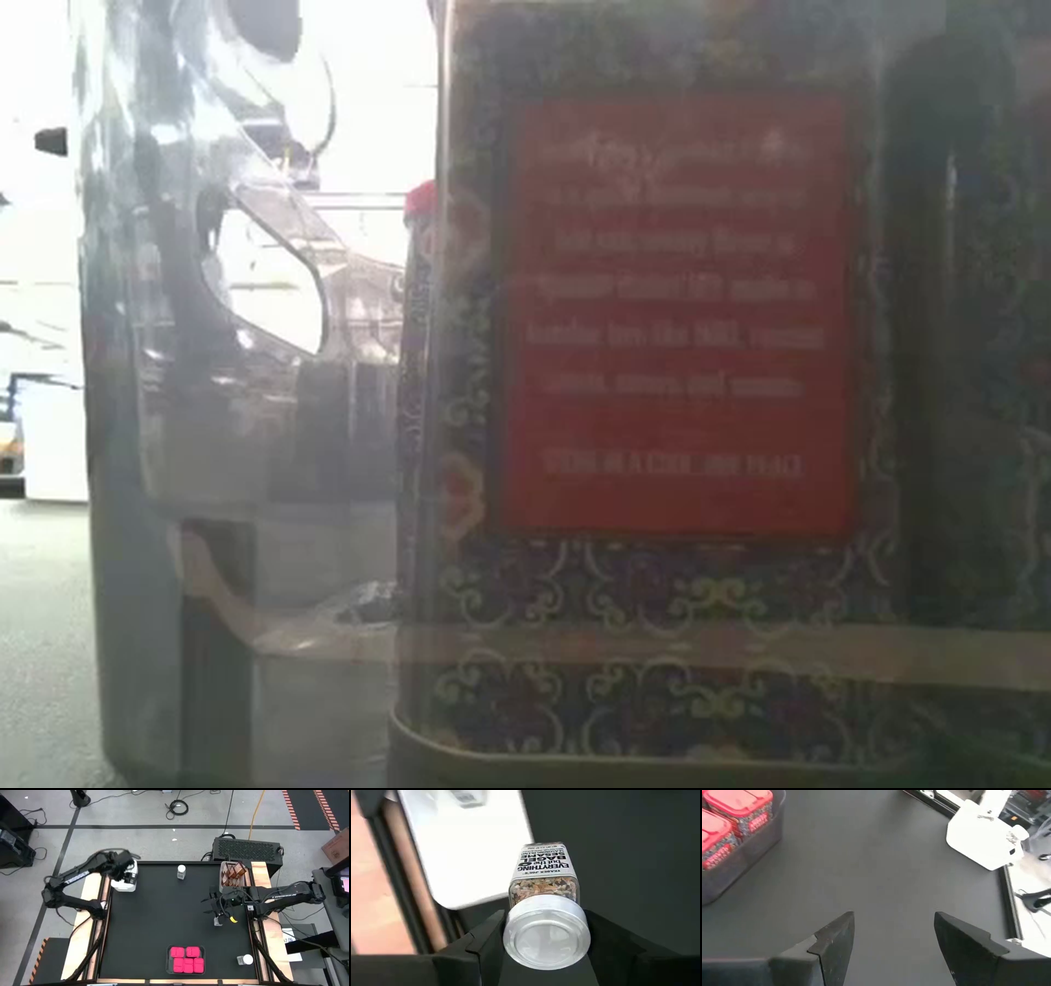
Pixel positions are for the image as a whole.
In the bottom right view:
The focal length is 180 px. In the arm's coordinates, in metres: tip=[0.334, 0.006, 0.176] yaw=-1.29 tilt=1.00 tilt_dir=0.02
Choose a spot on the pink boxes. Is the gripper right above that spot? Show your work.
Pink boxes: pixel (734, 817)
Where the gripper would land: (836, 968)
Gap right in the picture ≈ -0.160 m
Gap up in the picture ≈ 0.145 m
Picture right, in the arm's axes = (cos(yaw), sin(yaw)) = (cos(-1.29), sin(-1.29)) = (0.277, -0.961)
Picture up, in the arm's axes = (-sin(yaw), cos(yaw)) = (0.961, 0.277)
Move = gap right × picture right + gap up × picture up = -0.160 × (0.277, -0.961) + 0.145 × (0.961, 0.277) = (0.095, 0.194) m
Goal = tip + move = (0.334, 0.006) + (0.095, 0.194) = (0.429, 0.200) m
Length of the move = √(0.095² + 0.194²) = 0.216 m
Lined up (within 0.02 m)? 0.216 ≥ 0.02, so no
